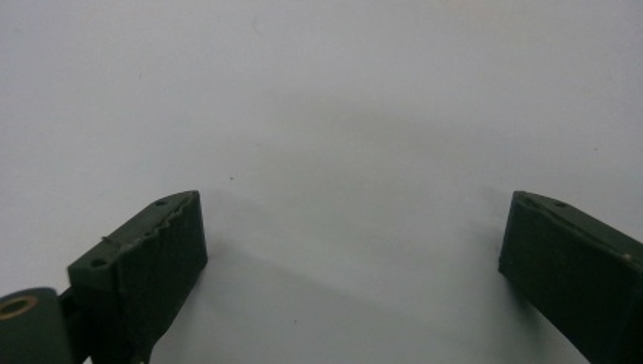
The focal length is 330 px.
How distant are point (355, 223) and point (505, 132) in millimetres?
73

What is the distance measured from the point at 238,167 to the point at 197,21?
0.077m

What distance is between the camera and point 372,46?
150mm

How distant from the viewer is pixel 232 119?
5.53 inches

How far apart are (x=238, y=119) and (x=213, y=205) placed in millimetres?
38

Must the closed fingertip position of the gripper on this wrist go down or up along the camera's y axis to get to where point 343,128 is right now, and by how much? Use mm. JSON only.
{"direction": "up", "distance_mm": 29}

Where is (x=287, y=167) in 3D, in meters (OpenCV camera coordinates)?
(-0.014, -0.006, 0.134)

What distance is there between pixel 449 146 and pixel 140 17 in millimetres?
155

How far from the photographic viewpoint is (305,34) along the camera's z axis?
15.3cm

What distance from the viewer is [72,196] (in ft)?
0.437

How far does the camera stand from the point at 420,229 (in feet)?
0.415

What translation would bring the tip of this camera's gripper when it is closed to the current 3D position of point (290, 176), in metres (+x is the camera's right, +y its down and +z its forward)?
(-0.021, -0.009, 0.021)

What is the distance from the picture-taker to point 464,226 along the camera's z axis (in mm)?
126

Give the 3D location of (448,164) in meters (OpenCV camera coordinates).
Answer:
(0.051, -0.007, 0.133)

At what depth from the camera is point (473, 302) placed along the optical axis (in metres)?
0.119

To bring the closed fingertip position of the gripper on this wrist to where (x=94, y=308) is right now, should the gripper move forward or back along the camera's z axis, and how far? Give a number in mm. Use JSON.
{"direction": "back", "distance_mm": 52}

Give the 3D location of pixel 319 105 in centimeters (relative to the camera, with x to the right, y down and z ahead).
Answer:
(-0.1, -3.3, 14.1)

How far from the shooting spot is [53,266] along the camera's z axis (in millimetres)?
126

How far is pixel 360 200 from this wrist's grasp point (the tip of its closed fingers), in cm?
1.9

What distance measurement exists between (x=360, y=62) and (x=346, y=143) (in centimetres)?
3.9

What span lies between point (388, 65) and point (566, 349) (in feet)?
0.391

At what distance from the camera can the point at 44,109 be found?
0.144 metres
